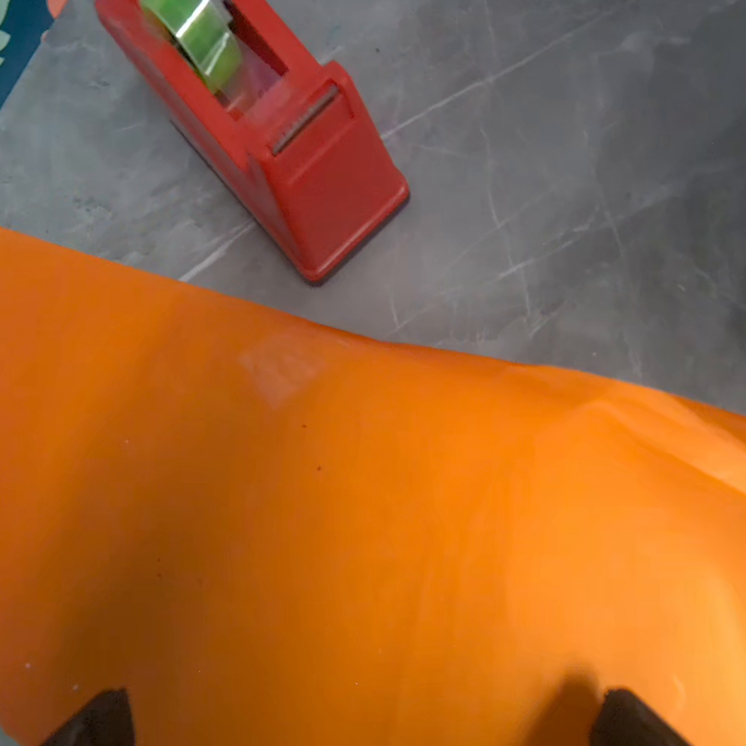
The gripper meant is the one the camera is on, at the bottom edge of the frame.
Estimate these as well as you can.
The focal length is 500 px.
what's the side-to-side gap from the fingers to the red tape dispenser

left 1.4 in

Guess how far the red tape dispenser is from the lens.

7.8 in

